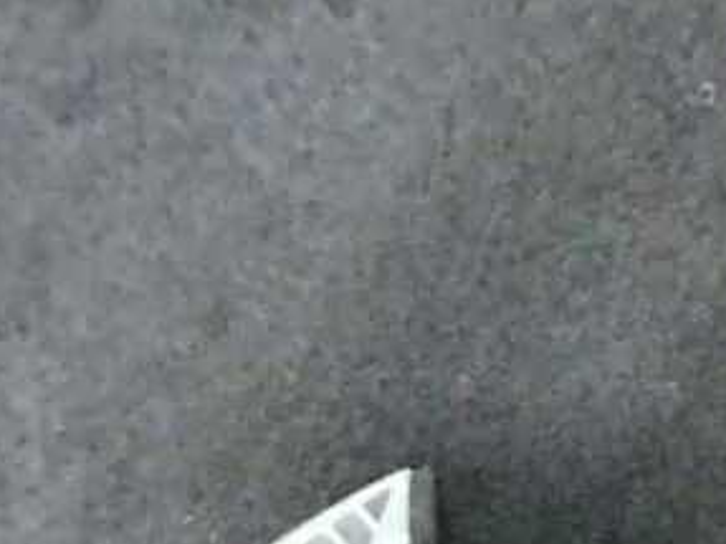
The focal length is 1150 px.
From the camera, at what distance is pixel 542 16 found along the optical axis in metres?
0.11

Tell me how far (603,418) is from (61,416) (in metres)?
0.05

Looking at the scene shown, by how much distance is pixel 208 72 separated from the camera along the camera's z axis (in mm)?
111

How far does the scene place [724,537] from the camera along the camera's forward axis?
0.11 meters

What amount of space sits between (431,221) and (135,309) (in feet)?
0.10

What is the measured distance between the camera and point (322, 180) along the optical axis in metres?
0.11

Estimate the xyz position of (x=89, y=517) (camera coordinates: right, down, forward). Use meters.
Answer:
(-0.028, 0.025, 0.120)

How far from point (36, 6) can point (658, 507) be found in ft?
0.25

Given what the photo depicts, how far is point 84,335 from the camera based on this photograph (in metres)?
0.12

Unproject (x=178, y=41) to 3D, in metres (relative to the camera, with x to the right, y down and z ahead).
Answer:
(-0.017, -0.021, 0.111)

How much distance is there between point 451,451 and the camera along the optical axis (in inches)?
4.42

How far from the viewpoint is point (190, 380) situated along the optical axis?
0.383 feet

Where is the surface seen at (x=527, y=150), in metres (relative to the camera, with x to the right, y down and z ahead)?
(0.016, -0.012, 0.111)

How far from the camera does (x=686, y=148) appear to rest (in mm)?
110

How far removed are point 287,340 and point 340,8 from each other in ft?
0.11

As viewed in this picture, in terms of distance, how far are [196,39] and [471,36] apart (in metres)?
0.03

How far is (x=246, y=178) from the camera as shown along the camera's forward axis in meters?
0.11
